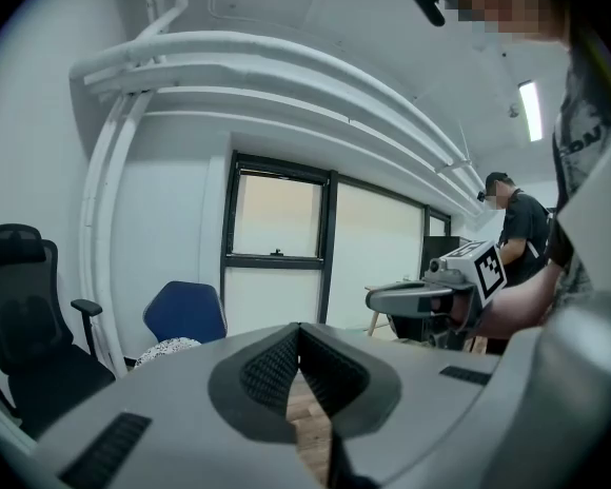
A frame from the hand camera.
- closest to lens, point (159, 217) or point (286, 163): point (159, 217)
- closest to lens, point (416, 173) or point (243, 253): point (243, 253)
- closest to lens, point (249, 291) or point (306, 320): point (249, 291)
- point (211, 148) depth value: 0.84 meters
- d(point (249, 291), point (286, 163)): 1.15 meters
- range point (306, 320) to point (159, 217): 1.48 meters
